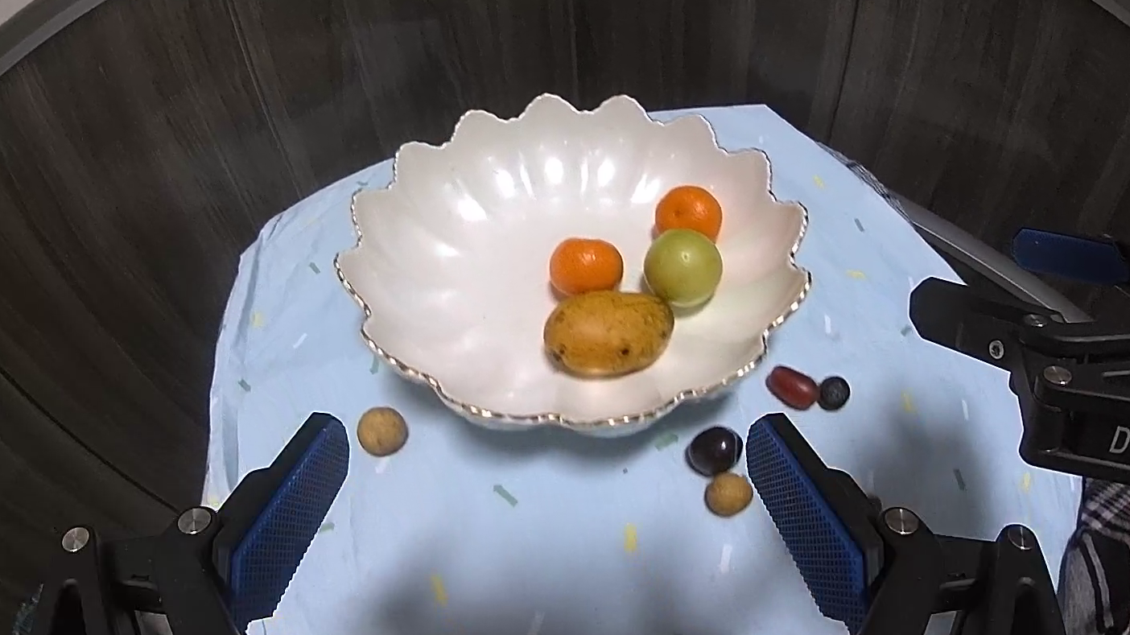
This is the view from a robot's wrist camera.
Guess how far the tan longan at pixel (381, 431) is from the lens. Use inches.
Estimated at 9.6 in.

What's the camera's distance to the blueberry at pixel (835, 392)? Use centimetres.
That's 24.8 cm.

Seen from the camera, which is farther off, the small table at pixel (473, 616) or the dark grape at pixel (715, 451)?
Looks like the dark grape.

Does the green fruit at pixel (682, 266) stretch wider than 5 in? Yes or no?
No

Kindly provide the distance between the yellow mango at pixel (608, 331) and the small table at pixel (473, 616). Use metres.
It comes to 0.161 m.

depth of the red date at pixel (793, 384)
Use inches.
That's 10.0 in.

